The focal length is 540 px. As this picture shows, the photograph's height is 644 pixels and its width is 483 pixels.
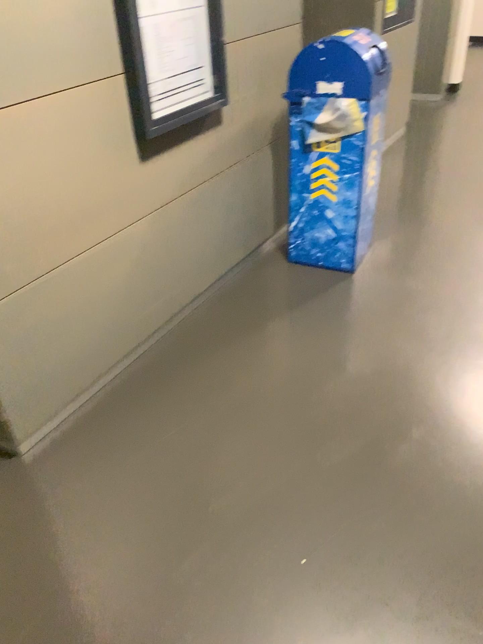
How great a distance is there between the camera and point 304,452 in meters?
1.80

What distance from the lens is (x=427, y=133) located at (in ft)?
15.6

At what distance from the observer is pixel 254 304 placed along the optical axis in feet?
8.43

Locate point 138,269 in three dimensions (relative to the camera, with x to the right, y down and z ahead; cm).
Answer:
(-41, -18, 213)

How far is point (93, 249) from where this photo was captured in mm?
1879

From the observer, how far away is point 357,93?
2.32 metres

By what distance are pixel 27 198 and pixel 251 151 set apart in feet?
4.46

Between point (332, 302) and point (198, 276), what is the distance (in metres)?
0.65

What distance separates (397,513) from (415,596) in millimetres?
250

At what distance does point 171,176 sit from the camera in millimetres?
2154

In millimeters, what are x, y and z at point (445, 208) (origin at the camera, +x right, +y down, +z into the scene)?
(1301, -675, 3400)

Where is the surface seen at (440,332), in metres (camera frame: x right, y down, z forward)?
(0.86, 0.07, 2.31)

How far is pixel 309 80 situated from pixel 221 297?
1.06m

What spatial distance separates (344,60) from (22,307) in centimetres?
164

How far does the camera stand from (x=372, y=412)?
1.94m

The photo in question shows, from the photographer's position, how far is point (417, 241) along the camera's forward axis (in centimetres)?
303

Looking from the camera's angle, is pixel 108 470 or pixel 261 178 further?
pixel 261 178

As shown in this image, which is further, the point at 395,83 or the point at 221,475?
the point at 395,83

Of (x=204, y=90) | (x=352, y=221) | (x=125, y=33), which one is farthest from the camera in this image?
(x=352, y=221)

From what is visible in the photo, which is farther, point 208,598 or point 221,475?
point 221,475

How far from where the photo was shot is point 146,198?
2055 mm

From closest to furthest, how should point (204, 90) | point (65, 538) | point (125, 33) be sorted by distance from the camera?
point (65, 538) → point (125, 33) → point (204, 90)

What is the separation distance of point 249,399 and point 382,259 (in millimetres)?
1276
